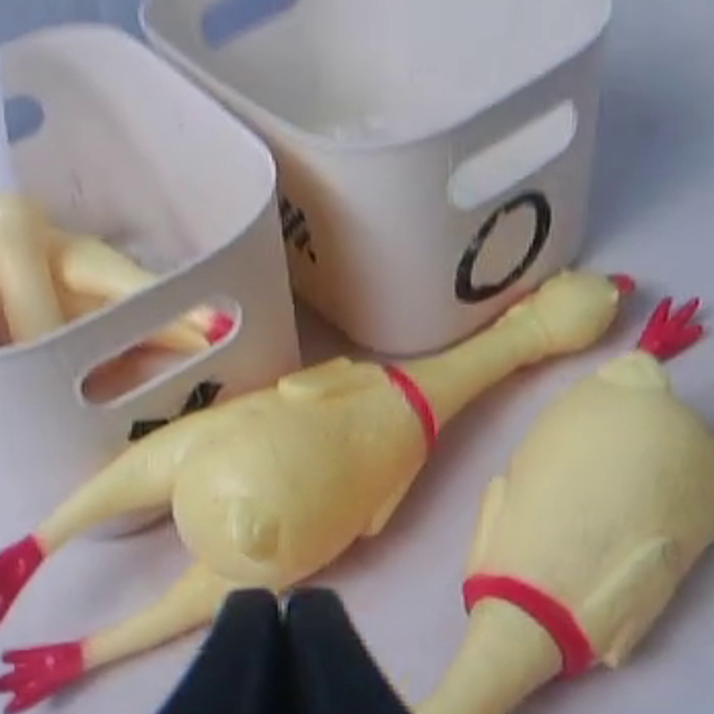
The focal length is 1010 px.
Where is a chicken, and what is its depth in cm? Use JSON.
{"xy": [289, 472], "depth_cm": 42.3}
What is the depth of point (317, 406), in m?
0.449
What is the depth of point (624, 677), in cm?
41.6
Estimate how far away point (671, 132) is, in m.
0.656
